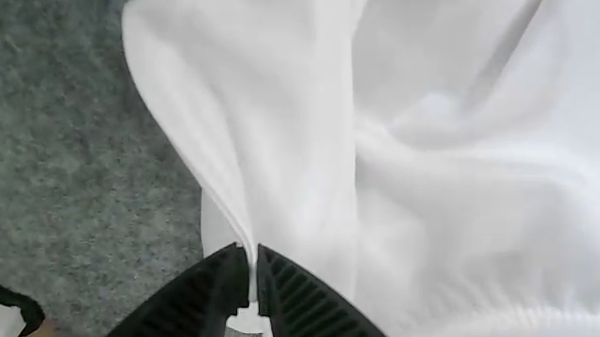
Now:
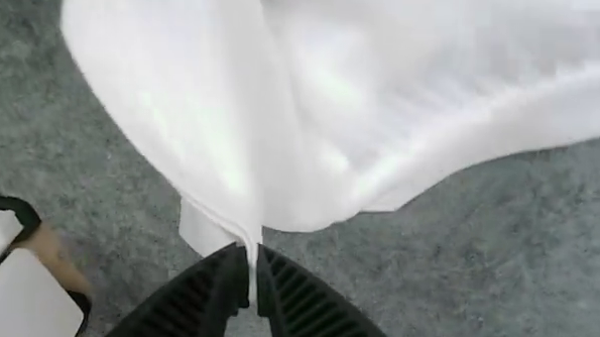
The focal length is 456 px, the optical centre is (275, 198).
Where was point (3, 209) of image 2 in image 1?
[9, 305]
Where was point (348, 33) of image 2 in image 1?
[409, 221]
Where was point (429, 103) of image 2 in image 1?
[469, 296]
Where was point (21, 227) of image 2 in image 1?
[24, 325]
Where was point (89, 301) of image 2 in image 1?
out of view
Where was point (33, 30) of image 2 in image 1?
[91, 151]
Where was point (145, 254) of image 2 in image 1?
out of view
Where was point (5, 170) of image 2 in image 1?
[22, 269]
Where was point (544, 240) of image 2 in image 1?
out of view
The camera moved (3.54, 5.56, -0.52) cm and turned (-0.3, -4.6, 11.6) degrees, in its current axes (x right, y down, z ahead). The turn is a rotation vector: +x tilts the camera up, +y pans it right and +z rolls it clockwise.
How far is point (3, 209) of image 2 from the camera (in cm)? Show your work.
Same point in image 1: (9, 305)
Lens distortion: small
With the camera's turn undone = (9, 305) rotated by (0.3, 4.6, -11.6) degrees = (81, 344)
Parallax in y = 344 − 209 = 135 px
Pixels from centre = 344 − 198 = 146 px
Depth = (focal length × move down − pixels from centre × move ahead) ÷ parallax = (456 × 5.56 − 146 × (-0.52)) ÷ 135 = (2535.36 − (-75.92)) ÷ 135 = 2611.28 ÷ 135 = 19.3 cm
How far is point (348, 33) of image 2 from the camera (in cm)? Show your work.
Same point in image 1: (409, 221)
Lens distortion: small
With the camera's turn undone = (409, 221) rotated by (0.3, 4.6, -11.6) degrees = (451, 187)
Parallax in y = 187 − 33 = 154 px
Pixels from centre = 187 − 198 = -11 px
Depth = (focal length × move down − pixels from centre × move ahead) ÷ parallax = (456 × 5.56 − (-11) × (-0.52)) ÷ 154 = (2535.36 − 5.72) ÷ 154 = 2529.64 ÷ 154 = 16.4 cm
